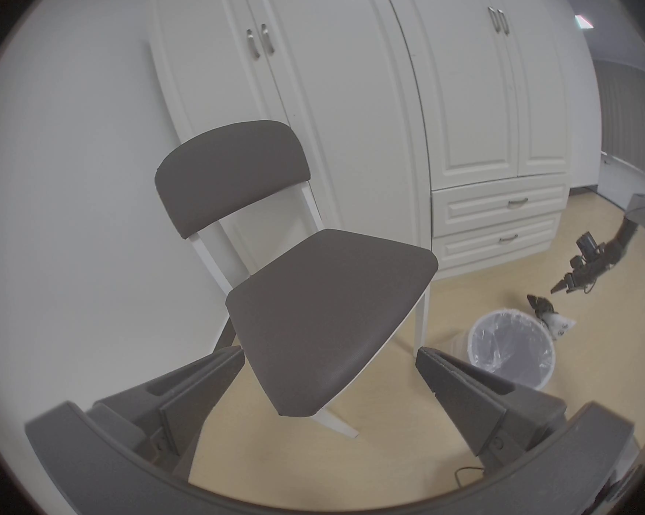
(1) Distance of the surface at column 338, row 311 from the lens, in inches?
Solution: 11.9 inches
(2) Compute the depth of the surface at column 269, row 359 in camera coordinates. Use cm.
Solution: 26.1 centimetres
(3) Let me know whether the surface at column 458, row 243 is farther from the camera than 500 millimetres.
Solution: yes
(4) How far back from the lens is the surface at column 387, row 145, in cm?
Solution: 51.5 centimetres
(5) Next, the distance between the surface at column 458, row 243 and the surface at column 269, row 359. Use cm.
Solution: 79.7 centimetres
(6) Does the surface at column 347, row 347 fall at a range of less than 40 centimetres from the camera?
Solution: yes
